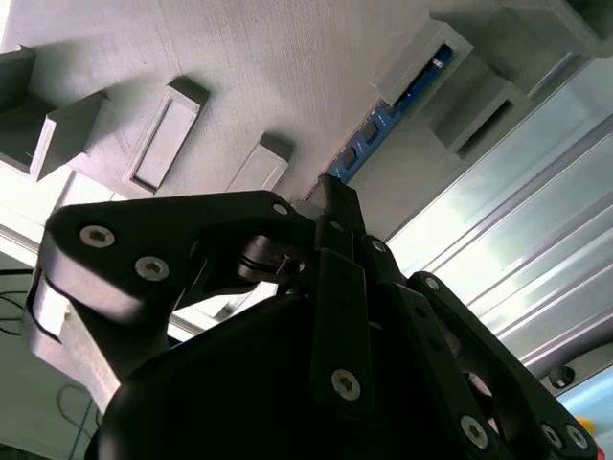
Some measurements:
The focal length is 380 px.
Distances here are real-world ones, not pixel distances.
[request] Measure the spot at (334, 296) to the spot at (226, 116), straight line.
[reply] 4.9 inches
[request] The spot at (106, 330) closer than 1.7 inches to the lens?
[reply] nope
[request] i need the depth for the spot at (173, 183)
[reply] 8.0 inches
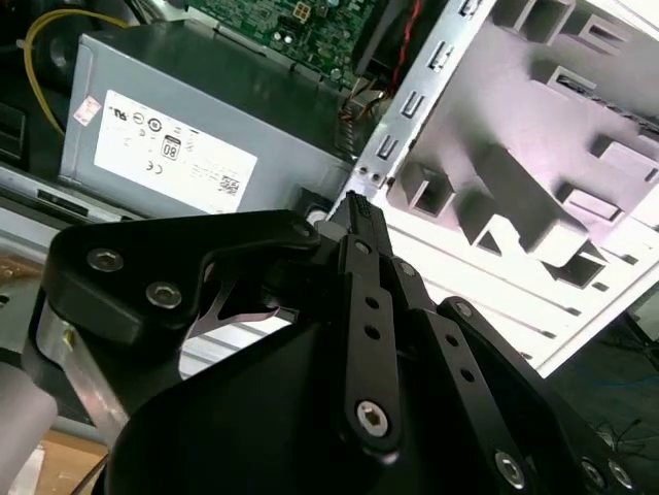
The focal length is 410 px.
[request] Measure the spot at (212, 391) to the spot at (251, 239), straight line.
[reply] 1.8 inches
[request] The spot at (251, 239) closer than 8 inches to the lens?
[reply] yep
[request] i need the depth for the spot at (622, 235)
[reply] 15.8 inches
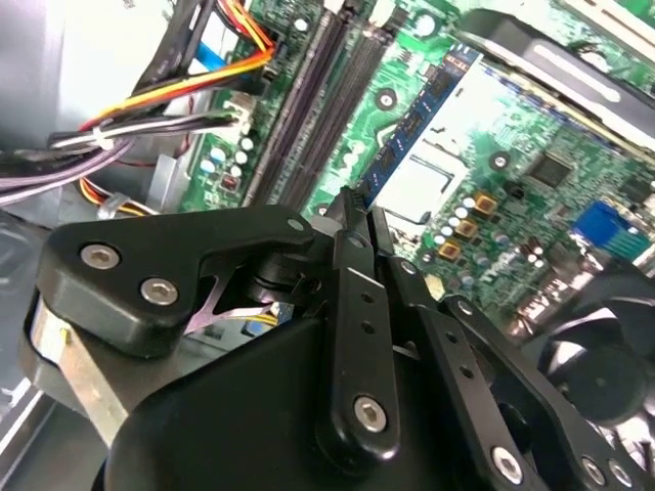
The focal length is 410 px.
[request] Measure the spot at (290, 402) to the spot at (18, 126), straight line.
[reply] 10.6 inches
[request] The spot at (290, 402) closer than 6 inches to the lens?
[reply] yep
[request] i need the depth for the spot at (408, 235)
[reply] 10.0 inches
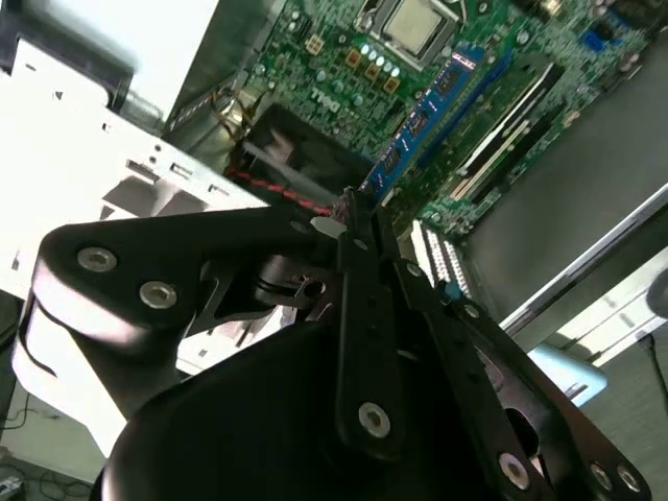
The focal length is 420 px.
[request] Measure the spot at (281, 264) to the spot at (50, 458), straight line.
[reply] 100.6 inches
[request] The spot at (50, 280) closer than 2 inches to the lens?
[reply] nope
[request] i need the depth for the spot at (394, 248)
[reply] 5.5 inches
